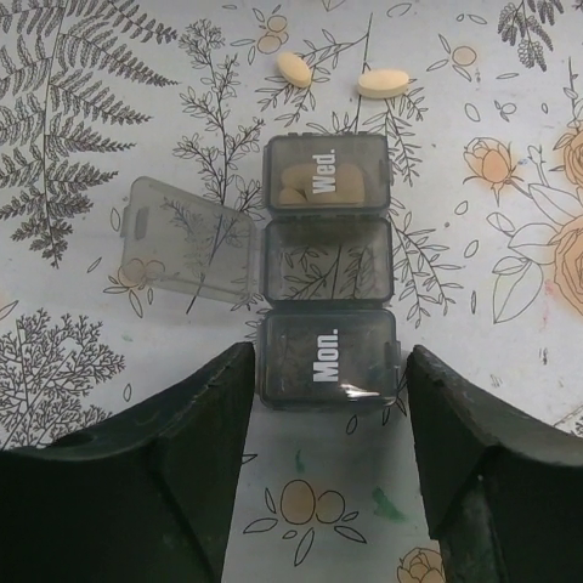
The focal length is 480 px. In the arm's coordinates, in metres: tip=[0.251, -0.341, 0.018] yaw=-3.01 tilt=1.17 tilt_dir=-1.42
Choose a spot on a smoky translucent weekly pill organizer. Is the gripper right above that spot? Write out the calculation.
Smoky translucent weekly pill organizer: at (317, 261)
Spot straight below the gripper: (328, 357)
Error right in the picture ≈ -0.003 m
Error up in the picture ≈ 0.028 m
Picture right, in the arm's axes = (cos(yaw), sin(yaw)) = (cos(-3.01), sin(-3.01)) = (-0.991, -0.131)
Picture up, in the arm's axes = (-sin(yaw), cos(yaw)) = (0.131, -0.991)
Move = error right × picture right + error up × picture up = -0.003 × (-0.991, -0.131) + 0.028 × (0.131, -0.991) = (0.007, -0.027) m
New position = tip + move = (0.251, -0.341) + (0.007, -0.027) = (0.258, -0.368) m
Distance to move = √(0.007² + (-0.027)²) = 0.028 m
Lined up (within 0.02 m)? 0.028 ≥ 0.02, so no
